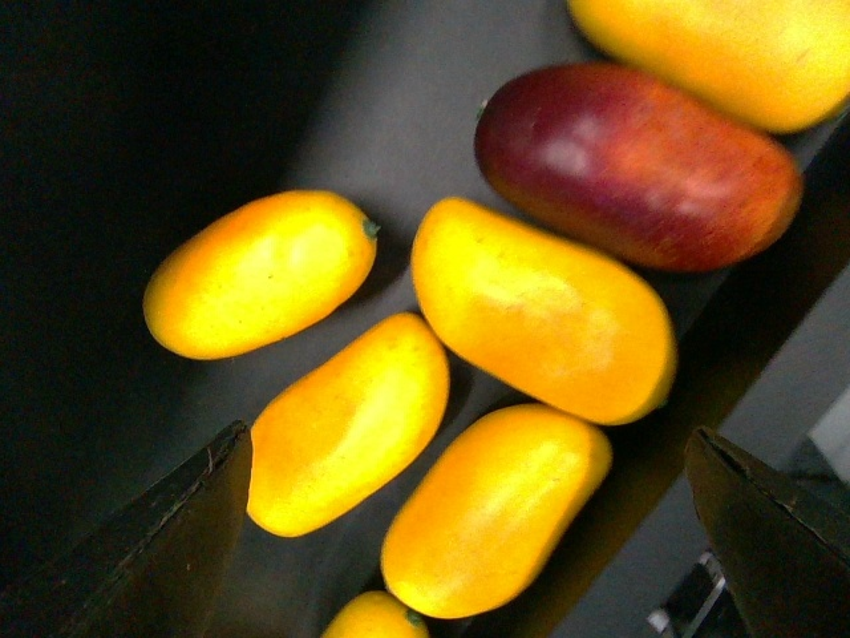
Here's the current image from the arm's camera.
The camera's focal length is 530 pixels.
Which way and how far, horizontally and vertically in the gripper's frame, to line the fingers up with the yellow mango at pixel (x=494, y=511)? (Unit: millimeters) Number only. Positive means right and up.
[20, -106]

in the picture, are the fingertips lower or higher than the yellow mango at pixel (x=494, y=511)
higher

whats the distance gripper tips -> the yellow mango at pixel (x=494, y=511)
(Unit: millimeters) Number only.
131

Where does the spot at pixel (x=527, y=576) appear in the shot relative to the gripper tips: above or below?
below

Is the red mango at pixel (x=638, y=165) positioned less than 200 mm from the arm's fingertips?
yes

